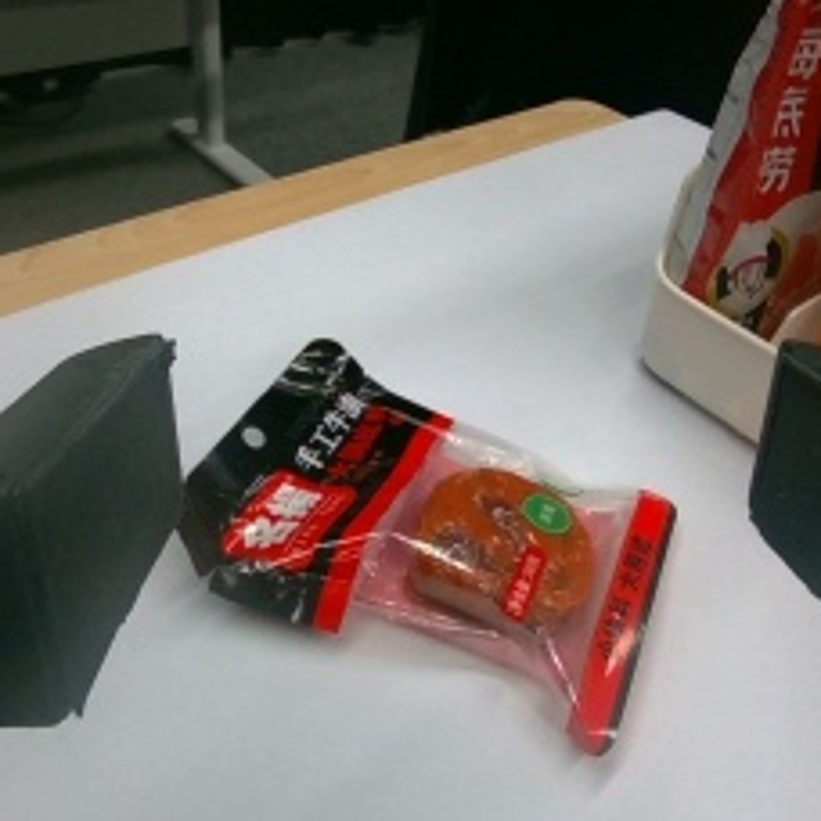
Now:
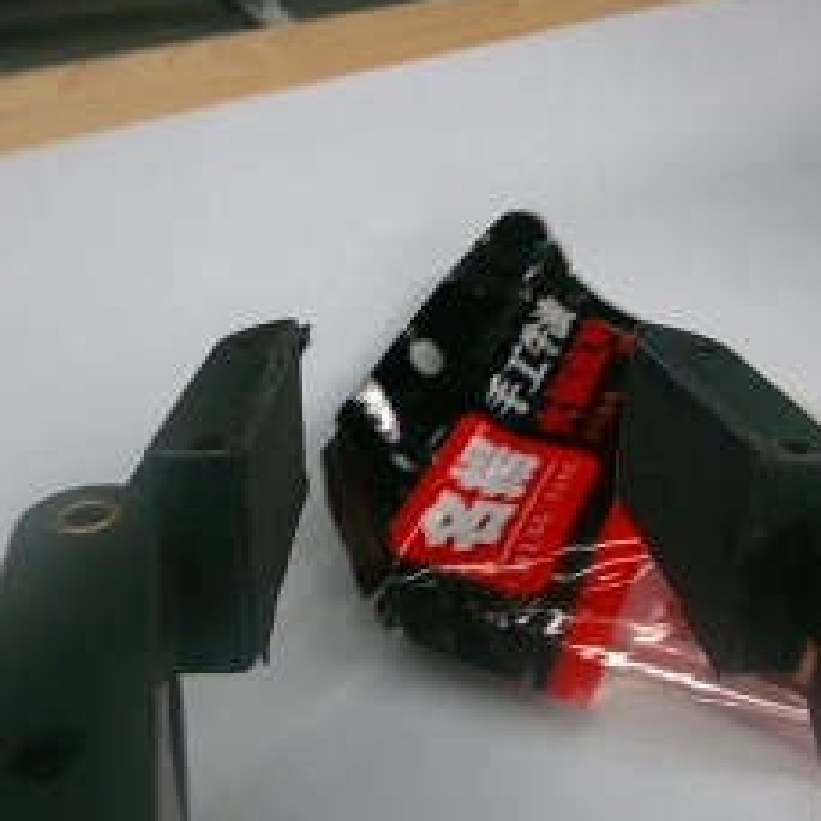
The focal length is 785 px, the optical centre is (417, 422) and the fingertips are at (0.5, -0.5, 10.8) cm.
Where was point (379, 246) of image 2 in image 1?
[238, 366]
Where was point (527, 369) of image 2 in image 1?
[326, 440]
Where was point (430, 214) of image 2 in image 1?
[270, 343]
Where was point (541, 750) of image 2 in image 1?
[312, 663]
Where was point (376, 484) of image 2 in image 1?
[213, 514]
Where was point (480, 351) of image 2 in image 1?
[292, 430]
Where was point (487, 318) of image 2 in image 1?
[300, 409]
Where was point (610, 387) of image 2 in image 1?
[379, 448]
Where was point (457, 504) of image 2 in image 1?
[267, 523]
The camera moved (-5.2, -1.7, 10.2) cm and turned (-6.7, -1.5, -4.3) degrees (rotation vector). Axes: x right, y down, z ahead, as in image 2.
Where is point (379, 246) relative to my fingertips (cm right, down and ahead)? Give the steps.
Match in image 1: (238, 366)
Lens distortion: small
Without the rotation = (238, 366) rotated by (6.7, 1.5, 4.3) degrees = (265, 260)
Disparity in x = 265 − 379 = -114 px
Pixels from centre = 265 − 417 = -152 px
Depth = (focal length × move right − pixels from centre × move ahead) / disparity = (785 × (-5.2) − (-152) × 10.2) / (-114) = (-4082 − (-1550.4)) / (-114) = -2531.6 / (-114) = 22.2 cm
Right of the camera = (x − centre x) × depth / focal length = (379 − 417) × 22.2 / 785 = -1.1 cm
Down from the camera = (y − centre y) × depth / focal length = (246 − 422) × 22.2 / 785 = -5.0 cm
From the fingertips = (right, down, depth) − fingertips = (-1.1, -5.0, 22.2) − (0.5, -0.5, 10.8) = (-1.6, -4.5, 11.4) cm
Would the fingertips close on that exact spot? no
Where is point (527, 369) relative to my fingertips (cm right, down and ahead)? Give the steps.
Match in image 1: (326, 440)
Lens distortion: small
Without the rotation = (326, 440) rotated by (6.7, 1.5, 4.3) degrees = (349, 342)
Disparity in x = 349 − 527 = -178 px
Pixels from centre = 349 − 417 = -68 px
Depth = (focal length × move right − pixels from centre × move ahead) / disparity = (785 × (-5.2) − (-68) × 10.2) / (-178) = (-4082 − (-693.6)) / (-178) = -3388.4 / (-178) = 19.0 cm
Right of the camera = (x − centre x) × depth / focal length = (527 − 417) × 19.0 / 785 = 2.7 cm
Down from the camera = (y − centre y) × depth / focal length = (369 − 422) × 19.0 / 785 = -1.3 cm
From the fingertips = (right, down, depth) − fingertips = (2.7, -1.3, 19.0) − (0.5, -0.5, 10.8) = (2.2, -0.8, 8.2) cm
Would the fingertips close on that exact spot? no
